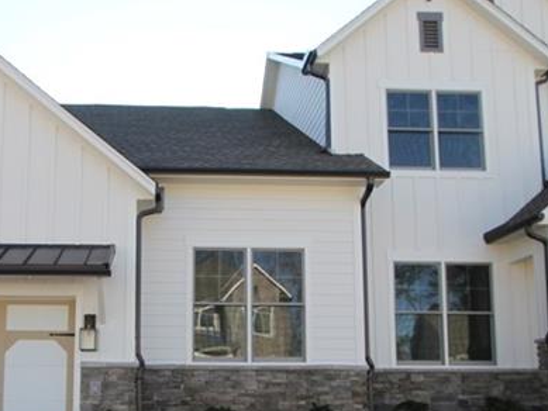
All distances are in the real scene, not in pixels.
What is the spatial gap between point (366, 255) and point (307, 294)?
6.30 feet

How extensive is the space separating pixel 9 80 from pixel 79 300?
386cm

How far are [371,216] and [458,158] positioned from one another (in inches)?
88.8

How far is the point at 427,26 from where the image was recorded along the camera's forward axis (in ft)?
49.4

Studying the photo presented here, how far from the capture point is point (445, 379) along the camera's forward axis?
1291 cm

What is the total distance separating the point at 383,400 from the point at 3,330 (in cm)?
690

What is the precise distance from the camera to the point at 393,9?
14913 millimetres

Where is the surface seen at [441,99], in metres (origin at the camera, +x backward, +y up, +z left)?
(-14.71, 2.07, -3.34)

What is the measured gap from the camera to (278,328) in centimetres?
1191

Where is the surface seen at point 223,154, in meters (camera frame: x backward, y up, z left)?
(-13.09, 0.91, 0.97)

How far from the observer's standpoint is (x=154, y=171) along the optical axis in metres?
11.9

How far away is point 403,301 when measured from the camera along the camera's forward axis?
13.4 meters

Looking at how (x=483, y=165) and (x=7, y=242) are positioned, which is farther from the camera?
(x=483, y=165)

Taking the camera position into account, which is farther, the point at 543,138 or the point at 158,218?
the point at 543,138

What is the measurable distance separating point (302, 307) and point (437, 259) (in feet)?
10.6

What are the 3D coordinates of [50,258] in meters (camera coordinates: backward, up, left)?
(-10.16, -0.80, 3.39)

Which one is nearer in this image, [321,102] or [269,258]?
[269,258]

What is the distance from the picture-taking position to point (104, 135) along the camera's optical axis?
47.8ft

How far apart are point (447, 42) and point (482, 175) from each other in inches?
112

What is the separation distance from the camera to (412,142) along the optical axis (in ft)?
47.1

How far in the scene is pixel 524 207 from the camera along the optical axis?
13.5 m
